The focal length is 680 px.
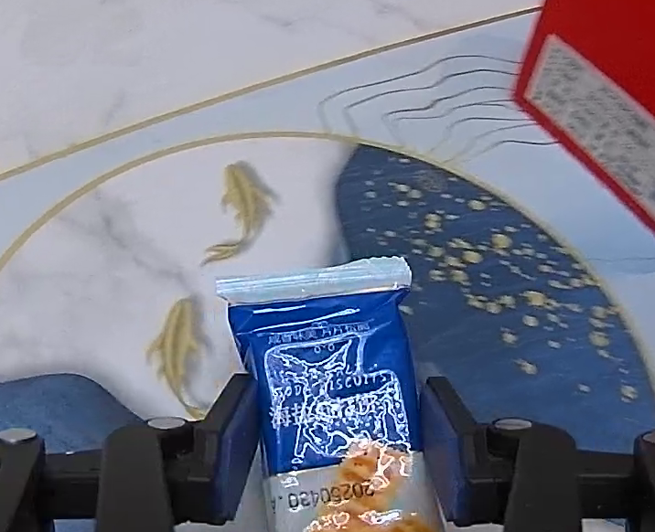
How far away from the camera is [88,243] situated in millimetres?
241

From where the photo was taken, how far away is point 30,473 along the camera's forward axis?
0.285 feet

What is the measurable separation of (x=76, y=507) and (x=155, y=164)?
0.638 feet

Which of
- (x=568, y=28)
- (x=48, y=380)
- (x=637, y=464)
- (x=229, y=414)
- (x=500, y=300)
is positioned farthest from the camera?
(x=568, y=28)

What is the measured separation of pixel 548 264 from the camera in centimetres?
26.5

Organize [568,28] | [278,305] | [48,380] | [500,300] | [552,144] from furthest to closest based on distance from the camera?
[552,144] → [568,28] → [500,300] → [48,380] → [278,305]

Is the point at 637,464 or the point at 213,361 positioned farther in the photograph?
the point at 213,361

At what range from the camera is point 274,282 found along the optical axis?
6.60 inches

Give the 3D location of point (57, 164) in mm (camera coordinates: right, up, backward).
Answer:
(-111, 41, -263)

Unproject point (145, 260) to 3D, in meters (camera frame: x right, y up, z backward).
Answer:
(-0.065, 0.001, -0.240)

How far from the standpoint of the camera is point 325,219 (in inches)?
10.37

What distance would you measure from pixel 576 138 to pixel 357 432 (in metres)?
0.210

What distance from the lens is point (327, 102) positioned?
0.309 m

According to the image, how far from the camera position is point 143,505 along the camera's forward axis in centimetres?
7.9

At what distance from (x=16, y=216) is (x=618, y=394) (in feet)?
0.770

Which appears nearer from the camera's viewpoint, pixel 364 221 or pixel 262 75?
pixel 364 221

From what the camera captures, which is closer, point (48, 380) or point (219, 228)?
point (48, 380)

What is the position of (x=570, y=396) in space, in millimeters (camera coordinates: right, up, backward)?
(85, -46, -227)

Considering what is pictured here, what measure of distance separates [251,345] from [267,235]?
3.91 inches

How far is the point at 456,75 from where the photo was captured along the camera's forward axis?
33.7cm

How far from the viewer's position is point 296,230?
0.259 meters

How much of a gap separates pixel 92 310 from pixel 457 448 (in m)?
0.154

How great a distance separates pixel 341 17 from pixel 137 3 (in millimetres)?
113
